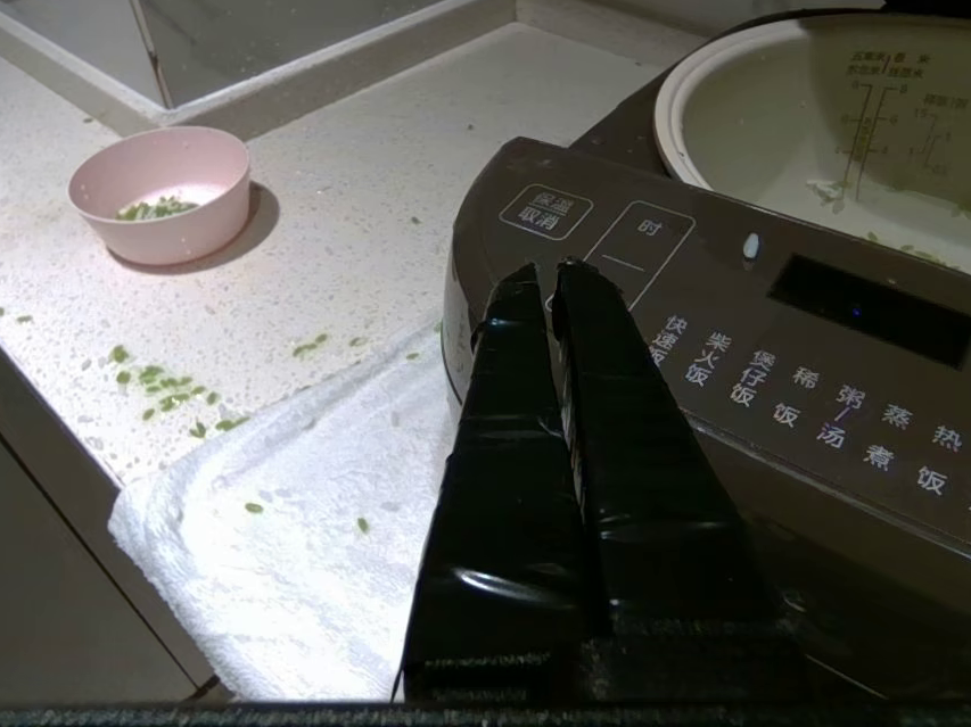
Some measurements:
> open gripper how much for the bowl?
A) 3 centimeters B) 6 centimeters C) 27 centimeters D) 12 centimeters
D)
> Which one is less deep in the scene, the pot or the bowl?
A) the bowl B) the pot
B)
